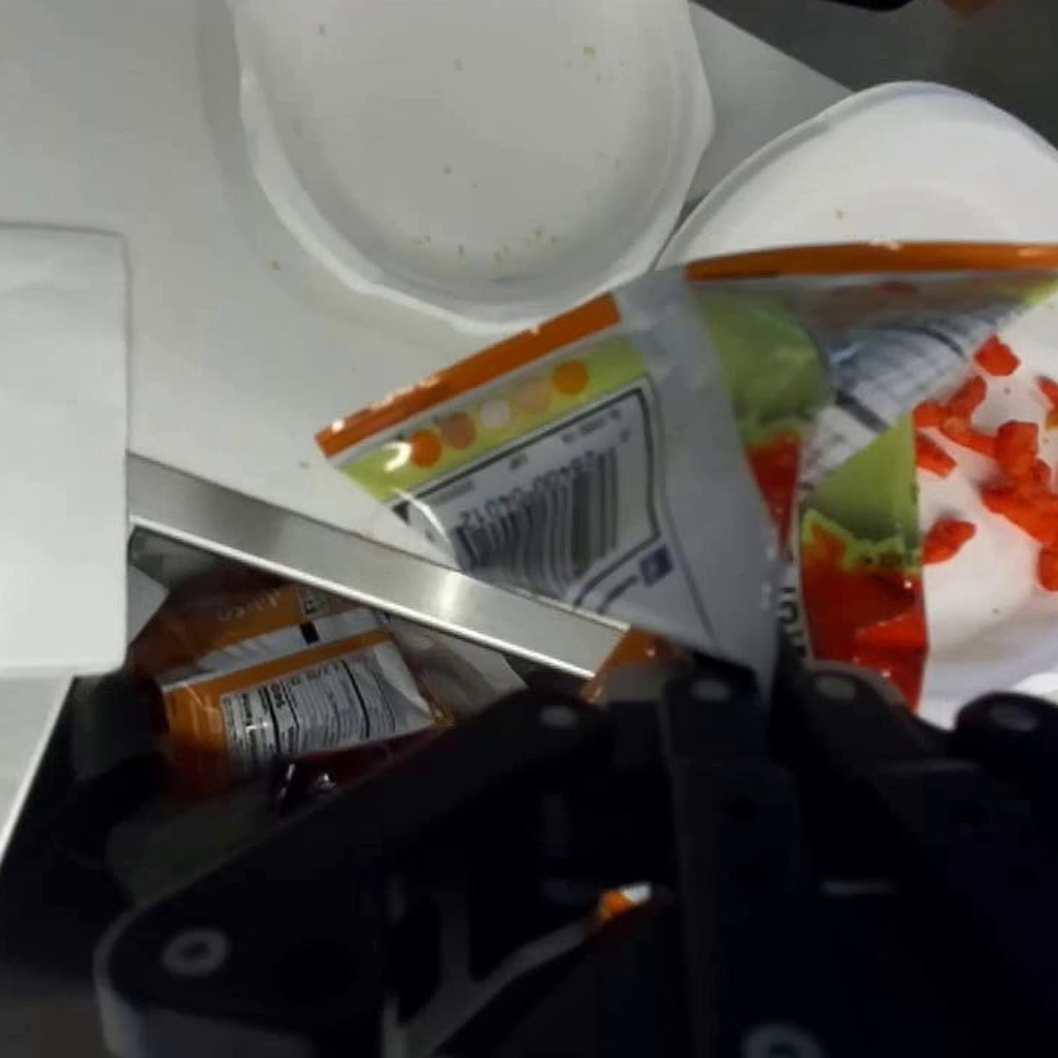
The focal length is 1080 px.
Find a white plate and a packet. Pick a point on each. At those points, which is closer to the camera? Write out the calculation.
White plate: pixel (478, 134), depth ≈ 32.8 cm
Packet: pixel (601, 460), depth ≈ 14.9 cm
Depths: 14.9 < 32.8
Closer: packet
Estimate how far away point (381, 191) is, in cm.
31.9
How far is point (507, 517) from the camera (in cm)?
15.0
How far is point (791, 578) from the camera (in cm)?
13.8
